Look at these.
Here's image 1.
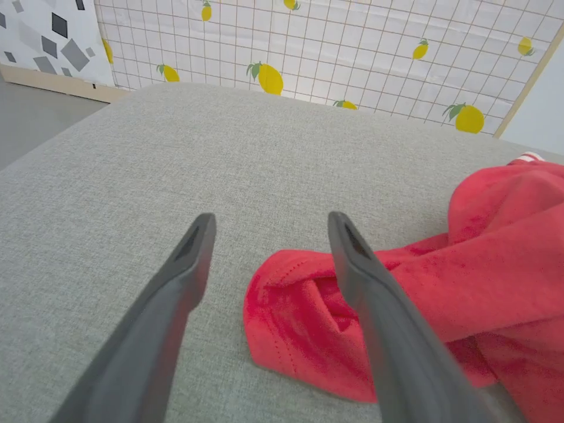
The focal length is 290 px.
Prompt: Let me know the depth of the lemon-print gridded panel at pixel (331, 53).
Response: 772 millimeters

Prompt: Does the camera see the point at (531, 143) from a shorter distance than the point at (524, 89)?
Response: no

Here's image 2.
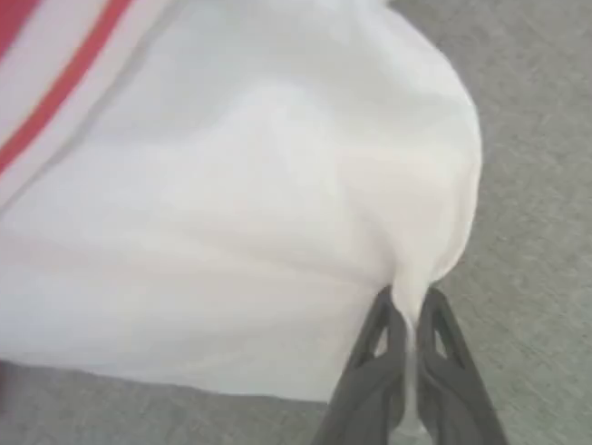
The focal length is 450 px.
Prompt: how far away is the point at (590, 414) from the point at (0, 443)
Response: 138 millimeters

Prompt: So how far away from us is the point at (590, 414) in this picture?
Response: 90 millimeters

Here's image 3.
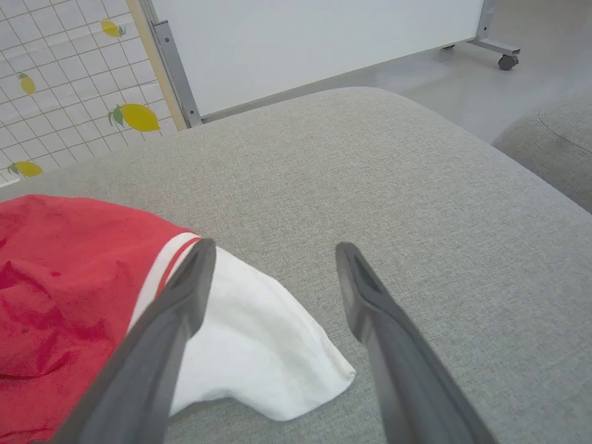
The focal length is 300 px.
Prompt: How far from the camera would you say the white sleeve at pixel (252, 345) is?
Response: 163 millimeters

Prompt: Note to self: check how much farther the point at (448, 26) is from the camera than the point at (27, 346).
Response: 977 millimeters

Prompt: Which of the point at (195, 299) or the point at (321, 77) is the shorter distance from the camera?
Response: the point at (195, 299)

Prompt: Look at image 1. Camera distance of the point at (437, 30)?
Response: 696 millimeters

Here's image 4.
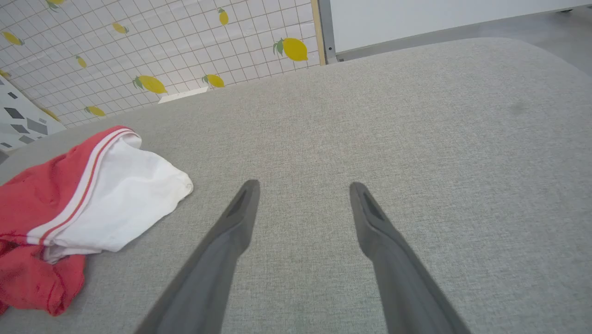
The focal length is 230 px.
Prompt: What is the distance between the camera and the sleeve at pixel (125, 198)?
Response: 224 millimeters

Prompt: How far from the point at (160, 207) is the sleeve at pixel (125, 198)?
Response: 36 millimeters

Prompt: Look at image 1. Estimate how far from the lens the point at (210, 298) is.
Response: 159 millimeters

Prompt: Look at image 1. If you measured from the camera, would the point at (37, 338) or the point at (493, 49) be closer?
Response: the point at (37, 338)

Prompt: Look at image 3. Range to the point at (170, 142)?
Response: 354 millimeters

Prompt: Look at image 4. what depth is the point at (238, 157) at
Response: 254 millimeters

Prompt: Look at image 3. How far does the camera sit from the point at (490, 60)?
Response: 1255 millimeters

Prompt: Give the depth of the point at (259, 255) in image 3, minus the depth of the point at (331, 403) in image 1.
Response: 86 millimeters

